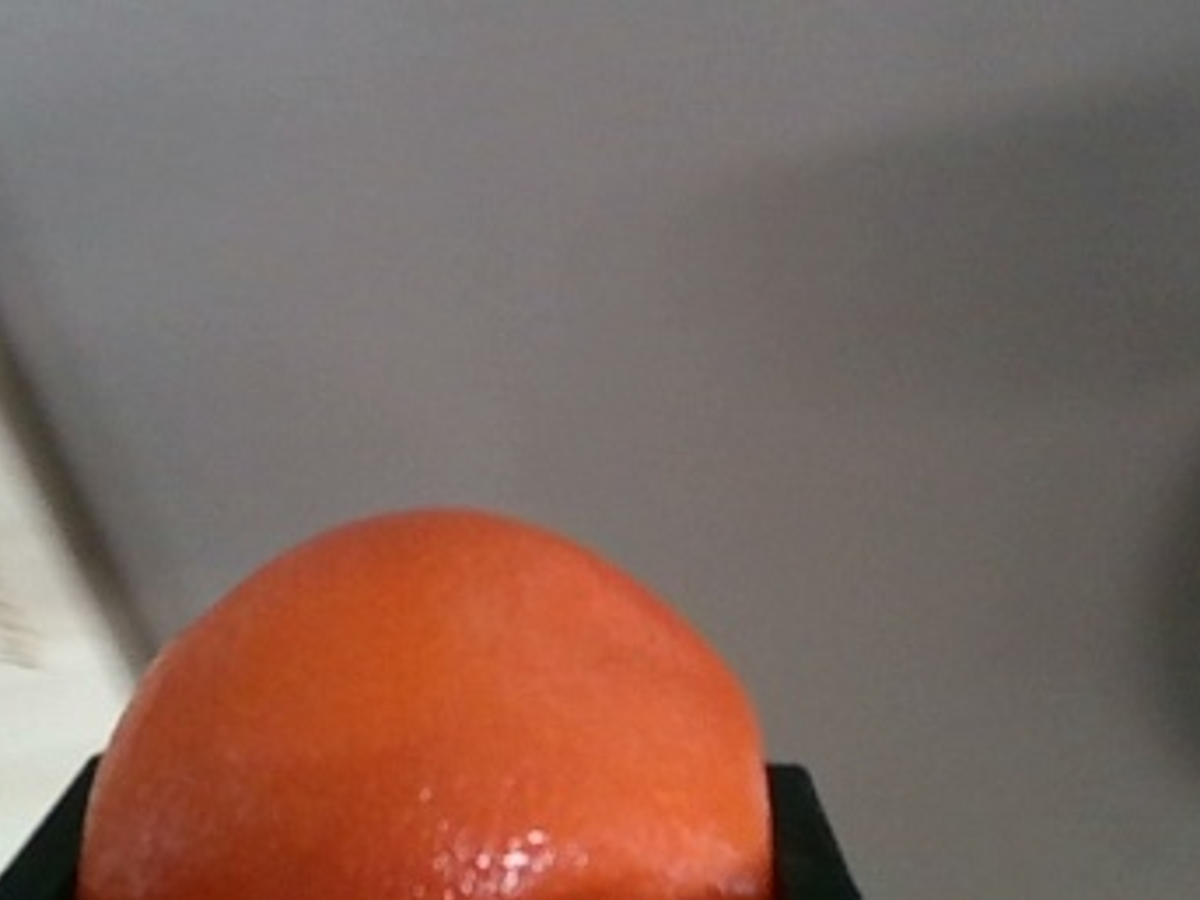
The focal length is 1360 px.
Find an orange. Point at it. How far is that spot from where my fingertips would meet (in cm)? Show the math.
Where the fingertips would meet: pixel (447, 864), depth ≈ 16.4 cm
Orange: pixel (425, 863), depth ≈ 12.5 cm
Ahead = object depth − fingertip depth = 12.5 − 16.4 = -3.9 cm
Right of the fingertips ≈ 0.0 cm
Down from the fingertips ≈ -1.5 cm
Total distance = √(ahead² + right² + down²) = √((-3.9)² + 0.0² + (-1.5)²) = 4.2 cm
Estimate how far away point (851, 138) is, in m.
0.33
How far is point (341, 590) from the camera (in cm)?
14.9
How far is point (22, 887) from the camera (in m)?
0.13
